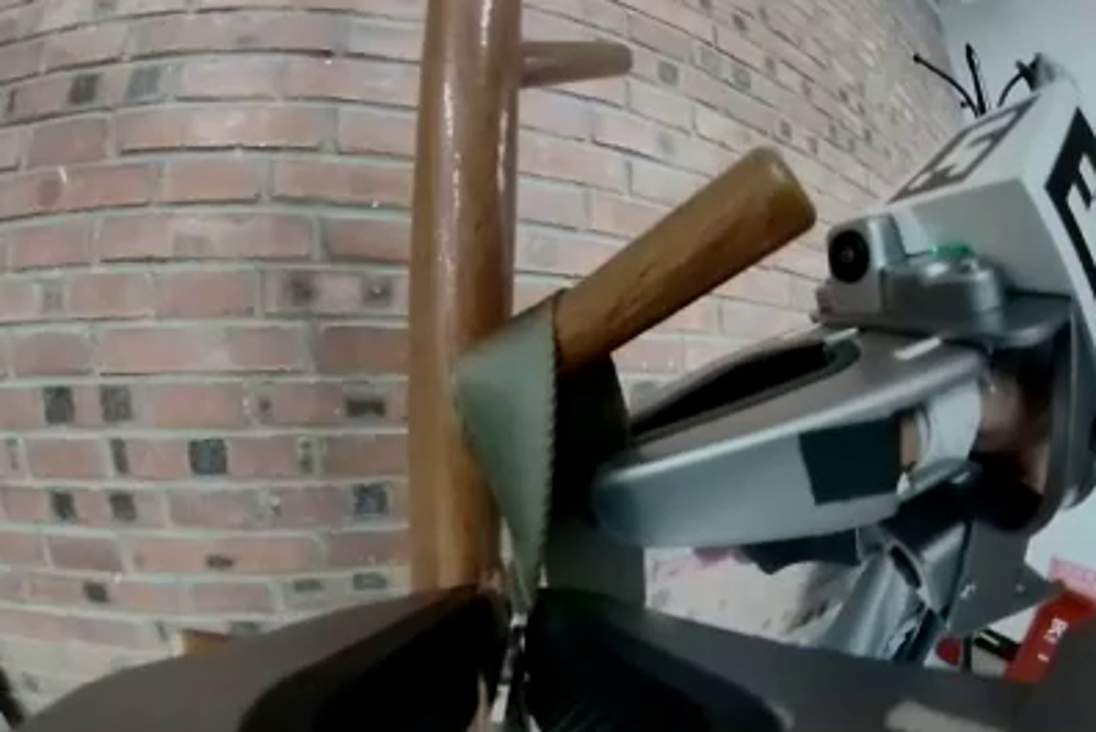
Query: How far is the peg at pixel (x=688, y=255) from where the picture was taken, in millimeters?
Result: 70 mm from the camera.
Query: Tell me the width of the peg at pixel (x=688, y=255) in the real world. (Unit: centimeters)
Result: Around 1.6 cm, I'd say.
